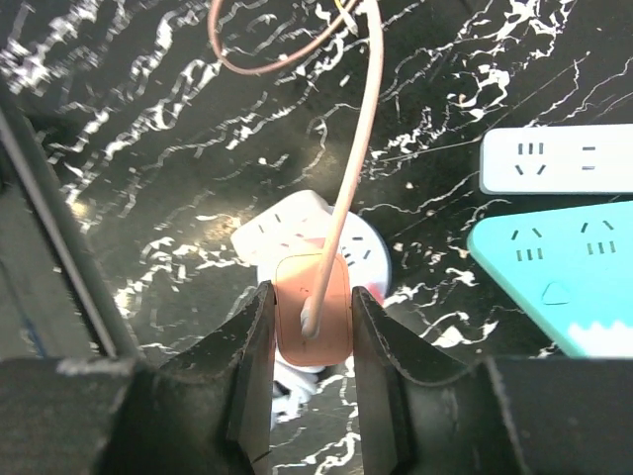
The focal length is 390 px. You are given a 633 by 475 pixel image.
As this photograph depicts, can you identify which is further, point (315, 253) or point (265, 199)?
point (265, 199)

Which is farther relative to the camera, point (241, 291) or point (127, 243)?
point (127, 243)

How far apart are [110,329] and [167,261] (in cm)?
9.3

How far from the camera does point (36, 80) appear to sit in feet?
1.299

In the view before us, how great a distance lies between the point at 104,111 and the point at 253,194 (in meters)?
0.180

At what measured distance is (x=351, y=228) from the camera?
287 mm

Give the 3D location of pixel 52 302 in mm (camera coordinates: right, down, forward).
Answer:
(-270, 61, 387)

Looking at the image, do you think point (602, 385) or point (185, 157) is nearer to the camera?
point (602, 385)

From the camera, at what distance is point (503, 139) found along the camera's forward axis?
0.264m

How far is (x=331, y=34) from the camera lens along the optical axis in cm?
32.1

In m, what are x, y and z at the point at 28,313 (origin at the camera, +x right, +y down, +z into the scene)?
(-0.300, 0.073, 0.393)

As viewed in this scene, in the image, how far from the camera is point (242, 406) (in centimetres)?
6.7

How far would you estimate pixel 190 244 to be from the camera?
352 millimetres

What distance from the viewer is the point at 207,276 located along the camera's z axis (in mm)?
348

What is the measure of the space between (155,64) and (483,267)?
13.39 inches

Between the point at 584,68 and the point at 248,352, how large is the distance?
0.319 meters

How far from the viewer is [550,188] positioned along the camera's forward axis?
0.842ft

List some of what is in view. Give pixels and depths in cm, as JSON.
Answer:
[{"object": "triangular strip", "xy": [565, 276], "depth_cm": 24.5}, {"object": "plug", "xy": [313, 310], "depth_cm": 12.9}]
